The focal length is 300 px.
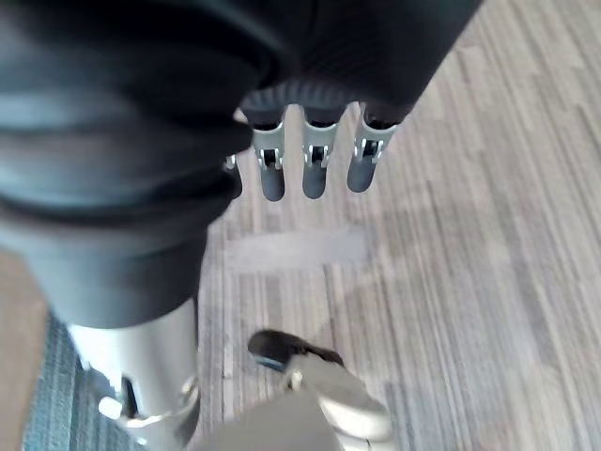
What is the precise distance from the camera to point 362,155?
0.157 m

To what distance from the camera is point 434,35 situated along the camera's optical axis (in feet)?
0.231

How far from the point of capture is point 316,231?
64.4cm

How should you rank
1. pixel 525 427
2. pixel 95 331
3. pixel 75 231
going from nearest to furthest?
pixel 75 231
pixel 95 331
pixel 525 427

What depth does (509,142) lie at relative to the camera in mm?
668

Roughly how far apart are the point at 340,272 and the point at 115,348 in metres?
0.549

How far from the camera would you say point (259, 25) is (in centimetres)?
5.6

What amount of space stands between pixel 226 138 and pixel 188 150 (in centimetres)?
1.0

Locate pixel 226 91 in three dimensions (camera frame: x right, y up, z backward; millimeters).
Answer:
(-12, 31, -62)

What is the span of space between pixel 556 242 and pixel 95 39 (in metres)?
0.815

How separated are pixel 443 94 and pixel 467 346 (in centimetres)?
56.5

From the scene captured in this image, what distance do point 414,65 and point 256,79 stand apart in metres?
0.043

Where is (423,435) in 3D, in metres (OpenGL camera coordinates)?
(0.248, -0.355, -0.540)

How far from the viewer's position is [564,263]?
60.0 cm

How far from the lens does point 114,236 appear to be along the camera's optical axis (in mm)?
68

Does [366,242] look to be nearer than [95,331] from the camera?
No

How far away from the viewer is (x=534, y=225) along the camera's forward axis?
62.2 cm

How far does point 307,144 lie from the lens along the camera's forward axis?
167 mm

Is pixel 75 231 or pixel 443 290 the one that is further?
pixel 443 290

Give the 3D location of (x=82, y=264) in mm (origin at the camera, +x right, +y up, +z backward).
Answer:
(-52, -6, -76)

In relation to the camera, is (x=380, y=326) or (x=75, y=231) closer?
(x=75, y=231)

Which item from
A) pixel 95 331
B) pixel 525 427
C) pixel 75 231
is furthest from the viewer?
pixel 525 427

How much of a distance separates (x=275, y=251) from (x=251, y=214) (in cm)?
10.1
